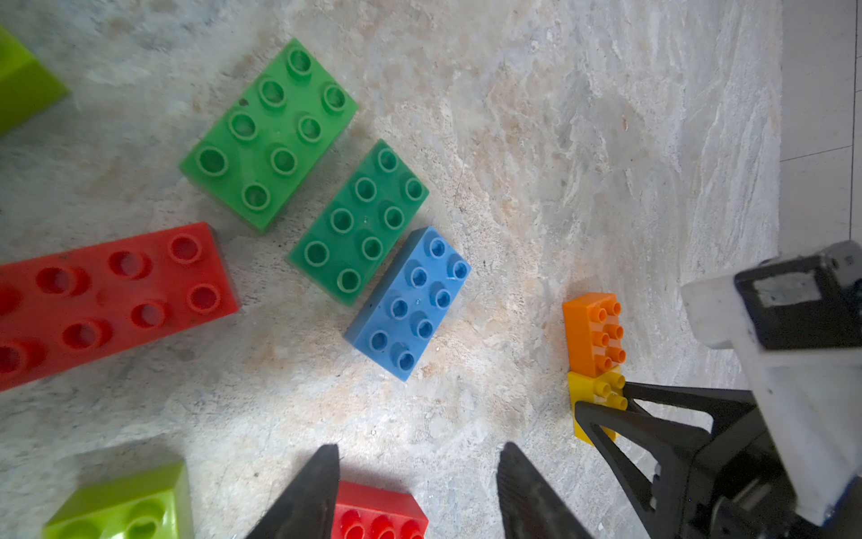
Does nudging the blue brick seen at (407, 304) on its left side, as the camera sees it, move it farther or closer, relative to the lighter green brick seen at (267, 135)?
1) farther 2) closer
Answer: 1)
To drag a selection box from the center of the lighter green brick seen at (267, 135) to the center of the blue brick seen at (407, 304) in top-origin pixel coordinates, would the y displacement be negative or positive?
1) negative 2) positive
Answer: 2)
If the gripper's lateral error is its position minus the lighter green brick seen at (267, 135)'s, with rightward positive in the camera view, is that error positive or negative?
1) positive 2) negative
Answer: 1)
